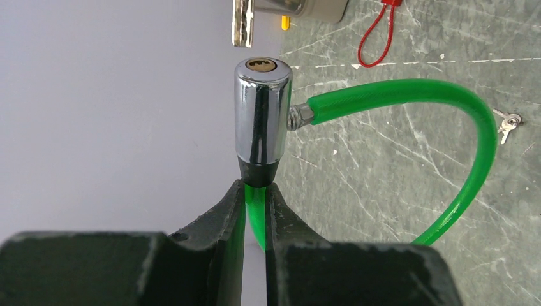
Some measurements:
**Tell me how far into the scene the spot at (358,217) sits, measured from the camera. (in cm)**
About 53.4 cm.

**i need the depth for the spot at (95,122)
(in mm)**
About 595 mm.

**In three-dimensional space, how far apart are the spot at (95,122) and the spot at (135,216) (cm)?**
About 24.7 cm.

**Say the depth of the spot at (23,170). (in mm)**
About 556 mm.

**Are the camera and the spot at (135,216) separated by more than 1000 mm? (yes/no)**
No.

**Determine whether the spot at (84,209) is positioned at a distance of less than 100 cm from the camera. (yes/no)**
Yes.

